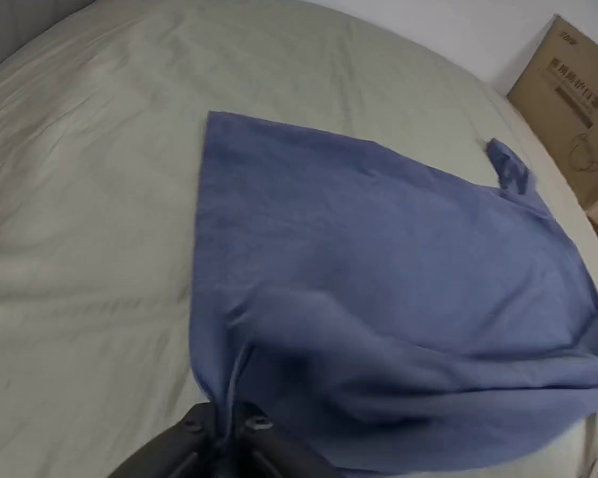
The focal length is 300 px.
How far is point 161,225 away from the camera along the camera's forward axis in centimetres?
20.2

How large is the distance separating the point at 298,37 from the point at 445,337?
549 mm

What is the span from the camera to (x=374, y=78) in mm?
484

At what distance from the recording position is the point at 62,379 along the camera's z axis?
0.12 m

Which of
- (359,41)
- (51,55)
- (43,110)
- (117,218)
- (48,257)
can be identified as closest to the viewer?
(48,257)

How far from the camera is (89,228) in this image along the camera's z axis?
0.18 meters

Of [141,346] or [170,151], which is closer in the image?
[141,346]

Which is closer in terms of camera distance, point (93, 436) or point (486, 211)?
point (93, 436)

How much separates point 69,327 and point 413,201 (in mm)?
321

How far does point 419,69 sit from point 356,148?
508 mm

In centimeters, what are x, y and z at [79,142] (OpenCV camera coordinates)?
(-19.3, -9.8, 22.2)

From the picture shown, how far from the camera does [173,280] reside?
18.3 cm

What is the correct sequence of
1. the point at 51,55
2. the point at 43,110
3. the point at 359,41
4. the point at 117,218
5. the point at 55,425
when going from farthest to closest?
the point at 359,41 > the point at 51,55 > the point at 43,110 > the point at 117,218 > the point at 55,425

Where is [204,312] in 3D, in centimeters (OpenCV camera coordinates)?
(-5.8, 4.5, 17.7)

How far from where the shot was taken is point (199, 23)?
450 mm

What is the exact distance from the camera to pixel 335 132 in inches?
13.10

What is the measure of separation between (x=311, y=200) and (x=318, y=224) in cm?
2.6

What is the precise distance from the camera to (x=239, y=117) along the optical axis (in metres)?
0.30

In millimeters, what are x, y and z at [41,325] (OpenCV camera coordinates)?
(-157, 51, 135)

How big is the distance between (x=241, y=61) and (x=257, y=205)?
10.53 inches

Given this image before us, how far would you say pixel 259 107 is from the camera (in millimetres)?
320

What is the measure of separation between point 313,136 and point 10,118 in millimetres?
339

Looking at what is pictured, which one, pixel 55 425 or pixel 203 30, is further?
pixel 203 30
